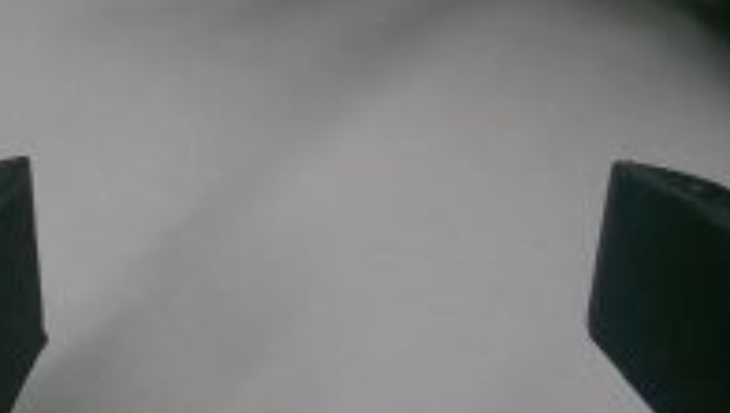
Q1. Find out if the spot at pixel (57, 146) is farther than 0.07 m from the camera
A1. yes

